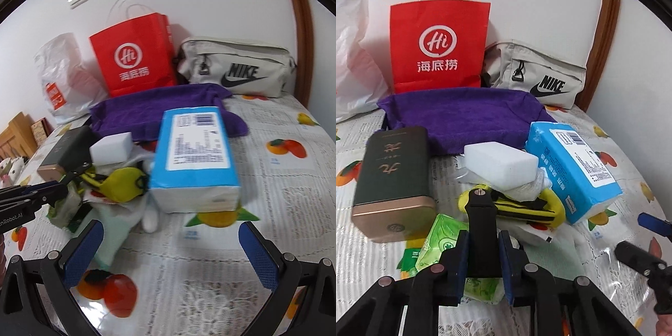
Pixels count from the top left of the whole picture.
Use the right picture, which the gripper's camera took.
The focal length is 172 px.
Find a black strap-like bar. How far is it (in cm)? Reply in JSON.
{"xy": [482, 221], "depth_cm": 12.7}
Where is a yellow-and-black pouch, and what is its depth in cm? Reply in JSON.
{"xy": [530, 210], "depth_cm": 14.9}
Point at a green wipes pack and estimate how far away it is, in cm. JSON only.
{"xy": [441, 238], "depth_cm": 13.2}
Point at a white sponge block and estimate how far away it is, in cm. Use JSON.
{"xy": [500, 162], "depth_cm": 16.3}
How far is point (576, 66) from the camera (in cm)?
38.4
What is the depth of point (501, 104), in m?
0.39
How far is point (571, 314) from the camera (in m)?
0.06
